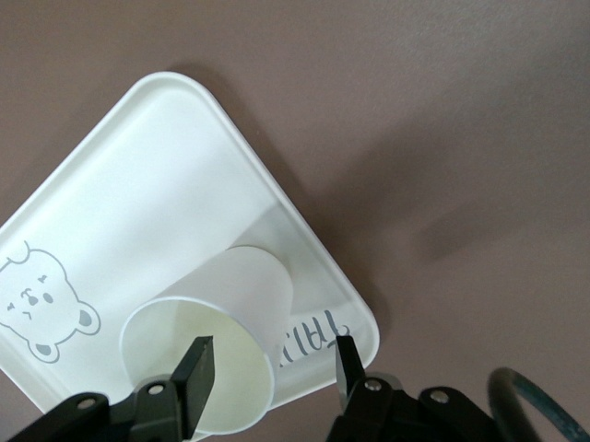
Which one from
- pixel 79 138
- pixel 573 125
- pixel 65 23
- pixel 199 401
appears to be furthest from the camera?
pixel 79 138

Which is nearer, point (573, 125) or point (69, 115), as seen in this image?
point (573, 125)

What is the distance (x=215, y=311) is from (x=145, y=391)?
9.1cm

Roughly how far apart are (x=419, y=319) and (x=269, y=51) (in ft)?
0.60

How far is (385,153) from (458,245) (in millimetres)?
68

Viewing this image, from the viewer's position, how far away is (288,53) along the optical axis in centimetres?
19.1

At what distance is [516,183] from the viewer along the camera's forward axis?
7.35 inches

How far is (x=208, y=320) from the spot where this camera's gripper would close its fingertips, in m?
0.05

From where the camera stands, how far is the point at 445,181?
7.65 inches

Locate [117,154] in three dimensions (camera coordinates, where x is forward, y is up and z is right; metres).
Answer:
(0.227, 0.044, -0.115)

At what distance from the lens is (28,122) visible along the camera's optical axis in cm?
24.1

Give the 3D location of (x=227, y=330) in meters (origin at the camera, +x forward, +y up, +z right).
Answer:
(0.202, -0.061, -0.040)

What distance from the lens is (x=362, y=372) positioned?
12.6cm

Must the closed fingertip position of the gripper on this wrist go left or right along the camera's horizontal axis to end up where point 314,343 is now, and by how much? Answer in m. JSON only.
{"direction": "right", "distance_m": 0.023}

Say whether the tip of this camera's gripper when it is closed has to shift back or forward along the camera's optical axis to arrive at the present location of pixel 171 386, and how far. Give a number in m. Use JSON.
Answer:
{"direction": "back", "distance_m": 0.048}

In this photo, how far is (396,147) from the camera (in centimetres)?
19.5

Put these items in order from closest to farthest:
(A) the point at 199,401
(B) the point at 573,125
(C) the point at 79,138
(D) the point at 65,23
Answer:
(A) the point at 199,401, (B) the point at 573,125, (D) the point at 65,23, (C) the point at 79,138

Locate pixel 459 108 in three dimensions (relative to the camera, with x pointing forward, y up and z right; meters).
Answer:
(0.182, 0.059, 0.083)

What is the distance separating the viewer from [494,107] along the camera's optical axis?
0.18m

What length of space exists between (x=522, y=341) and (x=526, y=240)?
0.07 metres

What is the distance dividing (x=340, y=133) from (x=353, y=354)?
0.12 metres

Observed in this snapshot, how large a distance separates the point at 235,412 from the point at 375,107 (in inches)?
6.57

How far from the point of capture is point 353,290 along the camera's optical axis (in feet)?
0.72

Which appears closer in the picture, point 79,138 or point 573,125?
point 573,125

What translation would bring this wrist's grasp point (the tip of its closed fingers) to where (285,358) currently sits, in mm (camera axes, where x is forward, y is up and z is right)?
(88, -37, 2)

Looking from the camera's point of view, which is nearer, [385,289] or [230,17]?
[230,17]

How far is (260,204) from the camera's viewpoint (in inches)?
8.60
